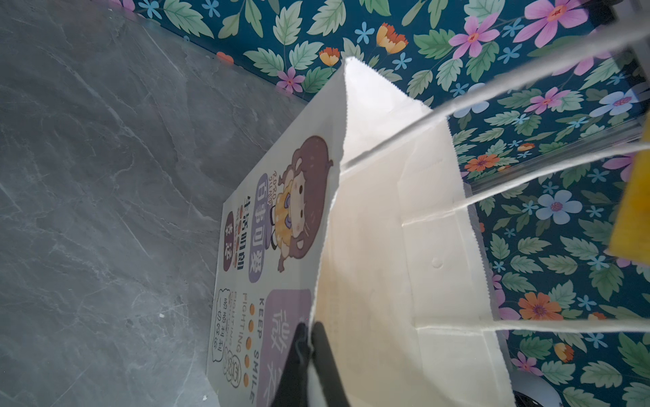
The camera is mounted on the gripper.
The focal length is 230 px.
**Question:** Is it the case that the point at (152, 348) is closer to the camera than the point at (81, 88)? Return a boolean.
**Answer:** true

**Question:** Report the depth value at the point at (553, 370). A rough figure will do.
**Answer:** 57 cm

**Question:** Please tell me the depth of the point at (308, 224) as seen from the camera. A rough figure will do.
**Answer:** 10 cm

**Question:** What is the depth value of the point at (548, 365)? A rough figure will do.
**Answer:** 58 cm

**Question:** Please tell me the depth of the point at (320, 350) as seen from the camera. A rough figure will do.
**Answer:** 8 cm

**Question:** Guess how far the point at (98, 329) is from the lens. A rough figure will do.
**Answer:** 24 cm

